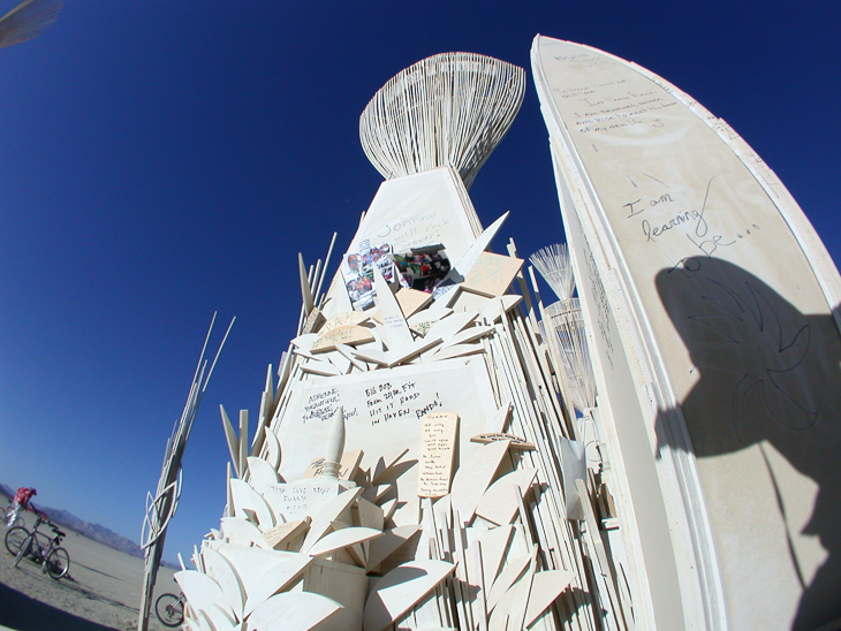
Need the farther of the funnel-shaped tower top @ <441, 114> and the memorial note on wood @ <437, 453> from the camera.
the funnel-shaped tower top

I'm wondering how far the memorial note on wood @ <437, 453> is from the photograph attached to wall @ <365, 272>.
1.04 metres

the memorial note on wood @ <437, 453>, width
0.11 metres

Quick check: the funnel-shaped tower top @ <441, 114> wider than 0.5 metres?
yes

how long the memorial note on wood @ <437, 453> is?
0.28 metres

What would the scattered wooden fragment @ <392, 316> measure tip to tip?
0.38 metres

